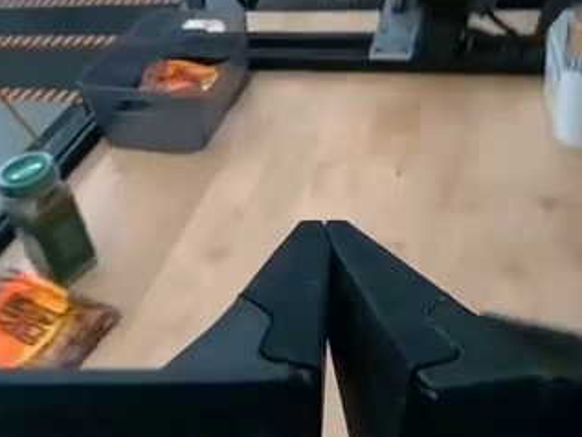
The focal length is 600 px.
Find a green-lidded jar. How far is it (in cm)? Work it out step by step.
Position in the image: (41, 204)
Opposite edges: (16, 156), (77, 278)
Span in the image = √((77 - 16)² + (278 - 156)²) = 136 px
True span ≈ 11.3 cm
Distance = focal length × true span / span in the image = 600 × 11.3 / 136 = 49.9 cm
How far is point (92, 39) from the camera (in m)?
3.162
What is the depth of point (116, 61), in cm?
71.0
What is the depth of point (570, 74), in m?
0.520
